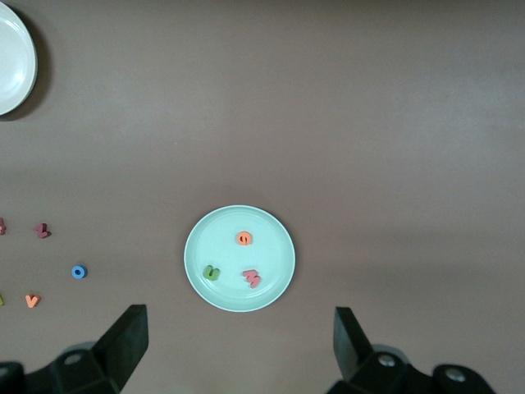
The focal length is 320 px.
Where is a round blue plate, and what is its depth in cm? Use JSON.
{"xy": [212, 245], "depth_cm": 58.3}
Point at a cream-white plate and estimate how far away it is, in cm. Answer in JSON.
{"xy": [17, 47], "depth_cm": 54.7}
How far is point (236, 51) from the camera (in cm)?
54.0
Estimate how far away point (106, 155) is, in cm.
57.5
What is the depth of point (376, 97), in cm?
54.2
